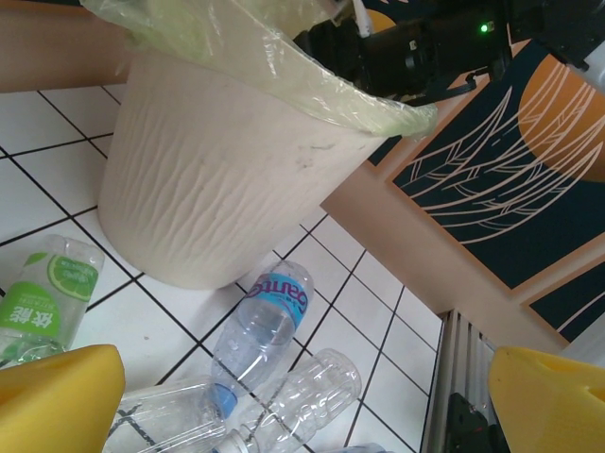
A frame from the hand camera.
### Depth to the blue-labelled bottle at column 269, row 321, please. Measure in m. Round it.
0.39 m or so.

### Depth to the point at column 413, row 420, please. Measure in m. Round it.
0.51 m or so.

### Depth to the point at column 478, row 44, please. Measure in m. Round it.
0.26 m or so.

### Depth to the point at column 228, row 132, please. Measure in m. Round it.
0.29 m or so.

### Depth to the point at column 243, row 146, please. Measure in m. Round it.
0.29 m or so.

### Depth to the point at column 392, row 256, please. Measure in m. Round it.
0.78 m or so.

